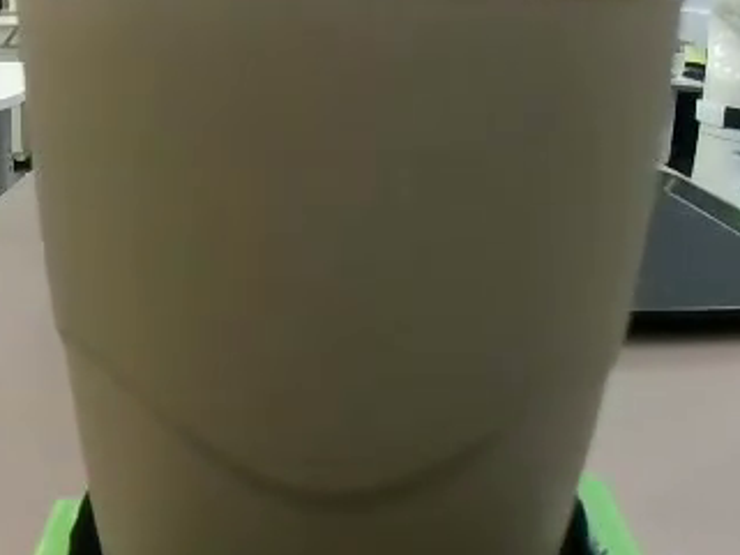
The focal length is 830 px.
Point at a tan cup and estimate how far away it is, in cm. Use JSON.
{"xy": [344, 187], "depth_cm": 6.3}
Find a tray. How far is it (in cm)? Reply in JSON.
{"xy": [720, 268], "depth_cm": 47.9}
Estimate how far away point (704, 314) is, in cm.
39.1
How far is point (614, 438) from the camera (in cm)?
29.5
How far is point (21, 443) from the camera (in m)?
0.277
